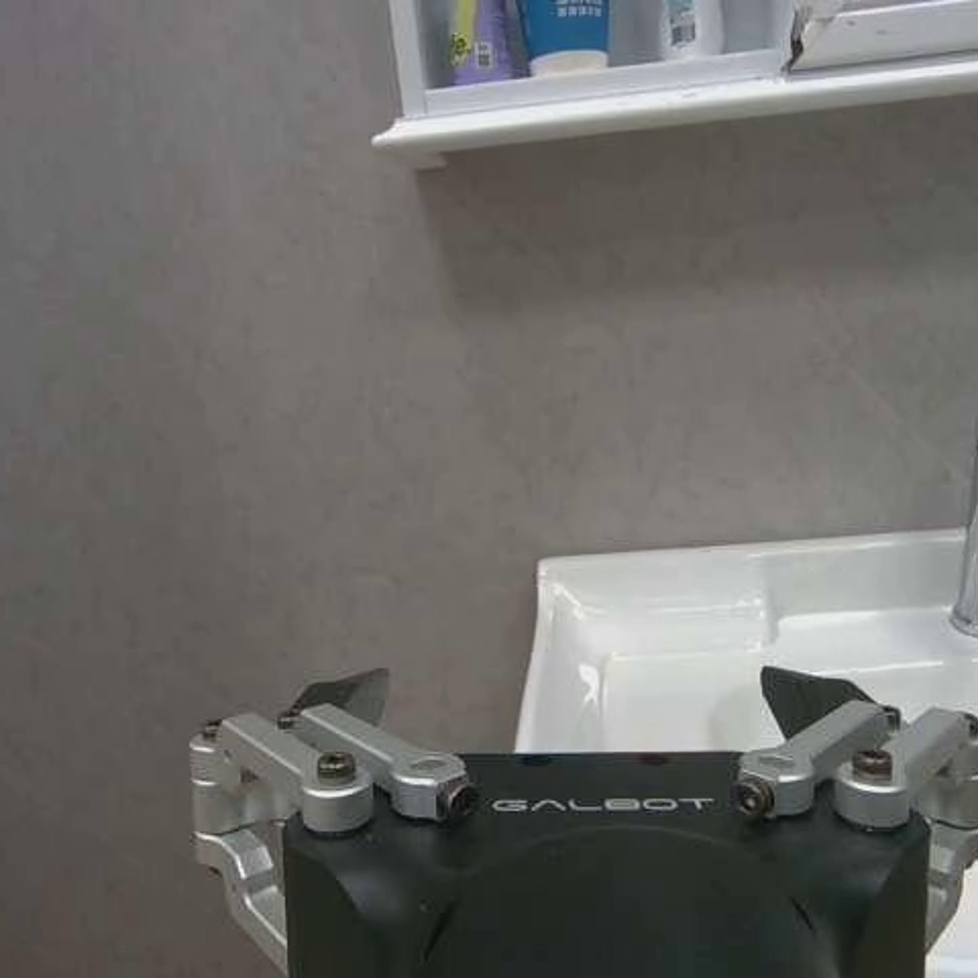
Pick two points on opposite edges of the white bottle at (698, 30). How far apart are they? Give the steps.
Actual size ≈ 4.5 cm
Opposite edges: (661, 30), (722, 30)
Size in pixels = 722 − 661 = 61 px
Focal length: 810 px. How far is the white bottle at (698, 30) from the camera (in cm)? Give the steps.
Depth = focal length × actual size ÷ size in pixels = 810 × 4.5 ÷ 61 = 59.8 cm
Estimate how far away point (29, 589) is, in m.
0.85
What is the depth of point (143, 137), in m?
0.71
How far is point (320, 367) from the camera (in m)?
0.76
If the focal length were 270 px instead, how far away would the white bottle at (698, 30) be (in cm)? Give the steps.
Depth = focal length × actual size ÷ size in pixels = 270 × 4.5 ÷ 61 = 19.9 cm
